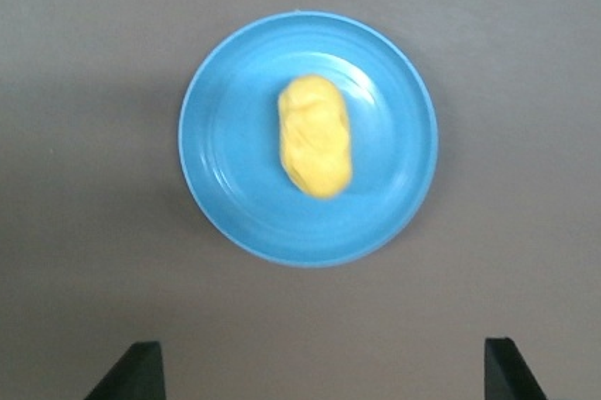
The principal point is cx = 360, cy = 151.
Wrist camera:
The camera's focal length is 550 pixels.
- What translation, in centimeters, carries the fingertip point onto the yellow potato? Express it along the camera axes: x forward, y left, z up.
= (22.4, 2.1, 7.9)
